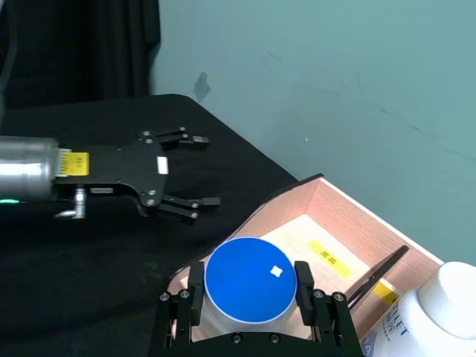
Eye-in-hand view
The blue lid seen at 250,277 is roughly 4.6 cm across.
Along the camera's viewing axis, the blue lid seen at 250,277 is 14.9 cm out.
